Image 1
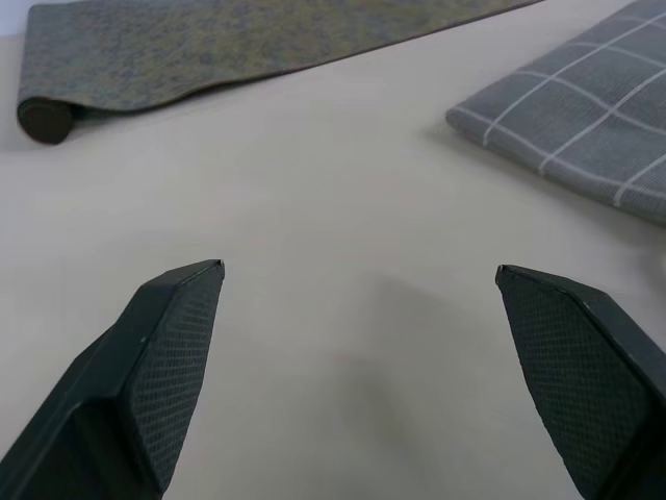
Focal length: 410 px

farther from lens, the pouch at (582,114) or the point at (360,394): pouch at (582,114)
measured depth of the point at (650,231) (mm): 150
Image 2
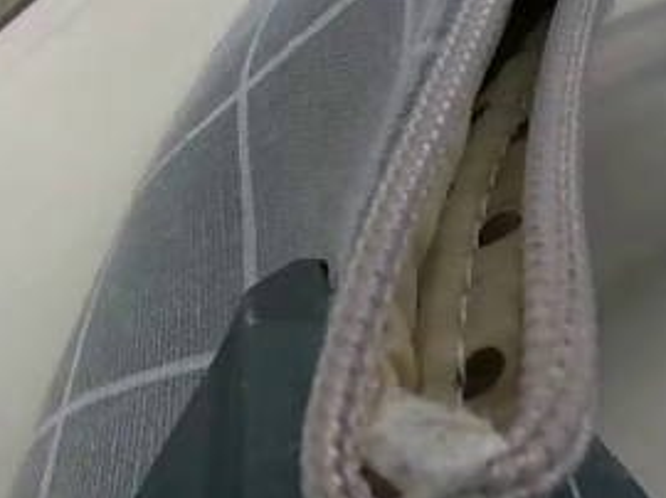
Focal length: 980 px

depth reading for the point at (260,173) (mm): 136
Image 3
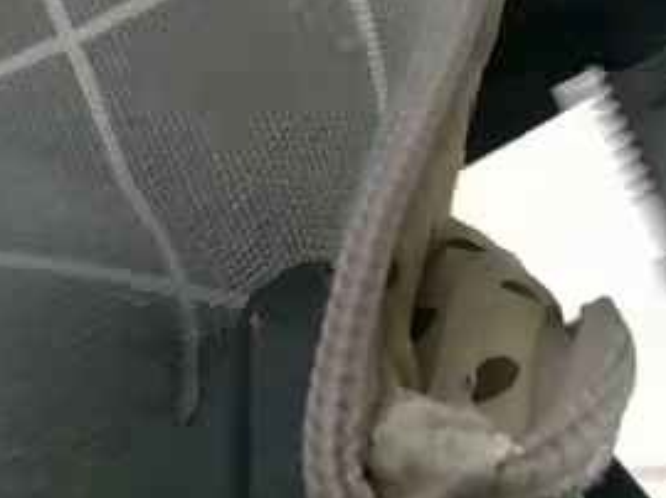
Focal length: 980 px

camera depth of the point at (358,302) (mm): 66
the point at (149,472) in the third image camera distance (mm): 65
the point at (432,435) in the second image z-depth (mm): 62
